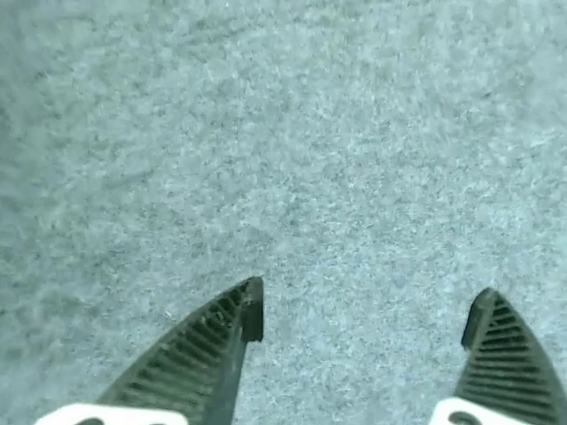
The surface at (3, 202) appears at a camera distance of 20.0 cm.
